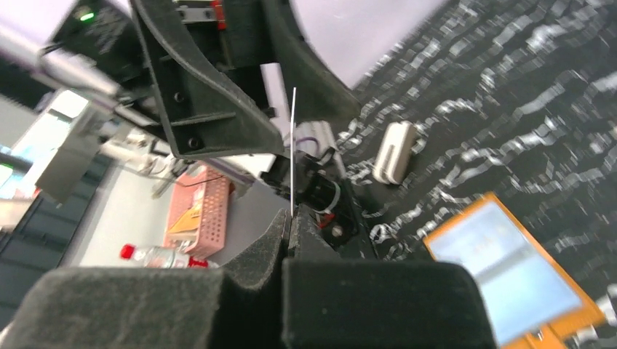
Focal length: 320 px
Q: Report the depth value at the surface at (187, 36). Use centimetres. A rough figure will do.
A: Estimated at 18 centimetres.
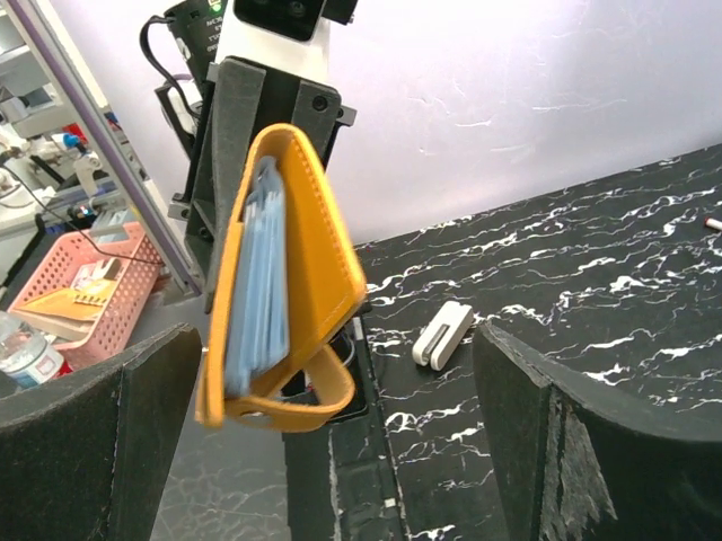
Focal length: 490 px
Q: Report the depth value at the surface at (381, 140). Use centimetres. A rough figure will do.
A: Estimated at 82 centimetres.
